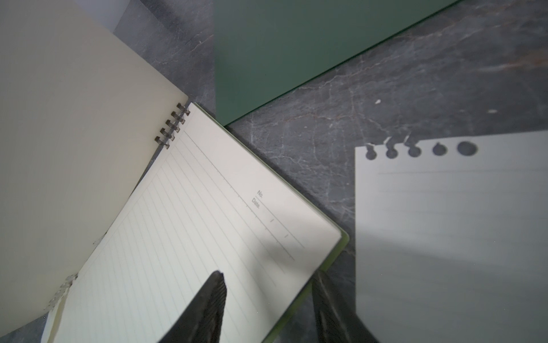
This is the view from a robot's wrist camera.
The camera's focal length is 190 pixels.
From the hand's current position, the top lined page near (210,215) is to the left.
Ignoring sideways offset, the top lined page near (210,215) is ahead of the fingertips along the gripper's axis by 4.8 cm.
Looking down the gripper's axis, the fingertips are behind the dark green notebook by 13.4 cm.
